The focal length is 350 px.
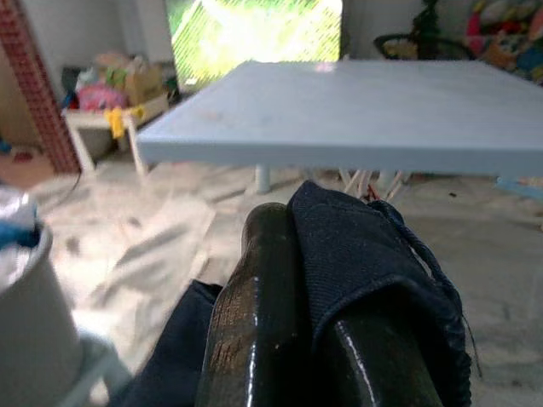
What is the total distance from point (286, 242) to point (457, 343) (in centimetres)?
3.7

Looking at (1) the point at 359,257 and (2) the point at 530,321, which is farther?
(2) the point at 530,321

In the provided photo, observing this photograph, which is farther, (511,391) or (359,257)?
(511,391)

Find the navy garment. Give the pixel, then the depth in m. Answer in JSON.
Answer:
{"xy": [365, 255], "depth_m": 0.063}

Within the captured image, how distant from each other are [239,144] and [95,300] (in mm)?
977

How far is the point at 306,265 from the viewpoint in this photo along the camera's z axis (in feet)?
0.220

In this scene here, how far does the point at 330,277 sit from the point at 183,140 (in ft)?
1.743

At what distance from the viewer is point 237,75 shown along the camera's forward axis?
38.44 inches

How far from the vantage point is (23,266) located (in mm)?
532

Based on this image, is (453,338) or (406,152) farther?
(406,152)

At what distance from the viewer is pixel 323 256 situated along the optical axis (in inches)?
2.58

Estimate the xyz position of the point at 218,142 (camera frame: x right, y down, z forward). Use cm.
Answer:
(-8.3, -9.6, 54.6)

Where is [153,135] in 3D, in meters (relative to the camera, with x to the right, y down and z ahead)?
(-0.195, -0.112, 0.570)

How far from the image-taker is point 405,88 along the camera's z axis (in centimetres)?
82.8

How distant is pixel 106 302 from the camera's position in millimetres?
1203

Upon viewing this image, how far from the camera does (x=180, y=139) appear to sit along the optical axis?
559 mm

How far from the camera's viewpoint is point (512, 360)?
931 millimetres

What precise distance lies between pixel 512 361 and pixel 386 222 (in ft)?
3.713
